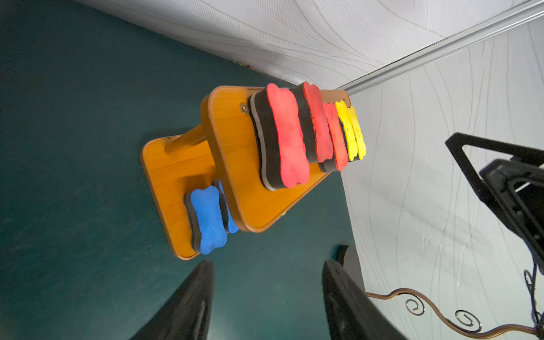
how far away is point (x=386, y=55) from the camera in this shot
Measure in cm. Around 49.5 cm.
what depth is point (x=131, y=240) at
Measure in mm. Point (x=131, y=240) sits about 191 mm away.
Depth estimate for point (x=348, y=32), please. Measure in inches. It's 14.6 in away.
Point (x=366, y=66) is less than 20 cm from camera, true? No.
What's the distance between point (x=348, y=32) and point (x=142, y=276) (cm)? approx 48.4 cm
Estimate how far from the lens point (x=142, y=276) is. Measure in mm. Somewhere near 193 mm.
